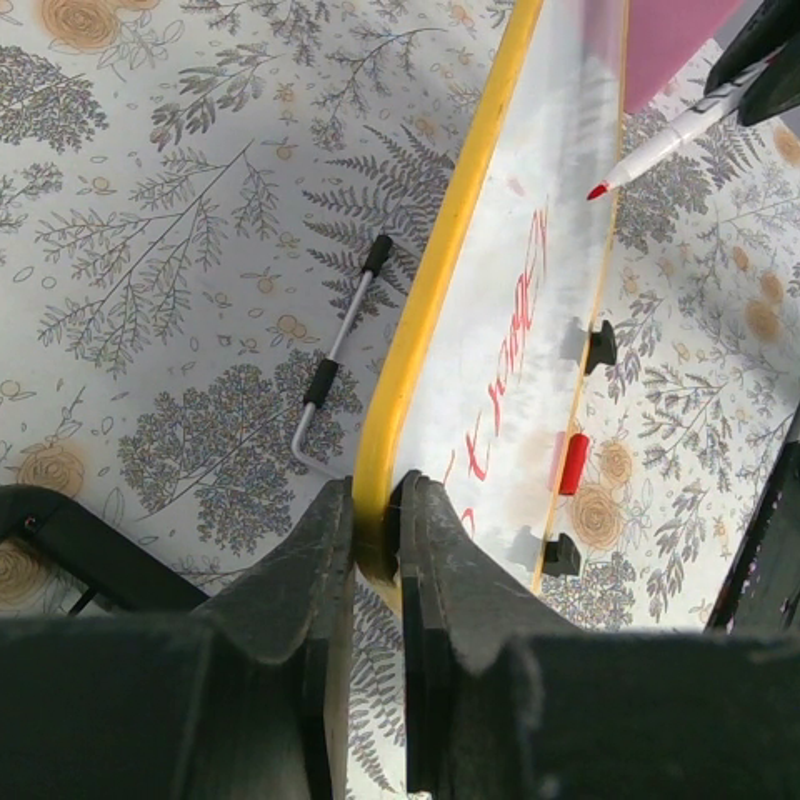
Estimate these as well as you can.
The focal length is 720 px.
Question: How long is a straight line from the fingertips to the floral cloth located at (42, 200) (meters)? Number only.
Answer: 0.289

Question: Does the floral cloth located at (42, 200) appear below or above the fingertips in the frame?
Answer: above

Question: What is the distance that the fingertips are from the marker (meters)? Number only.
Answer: 0.188

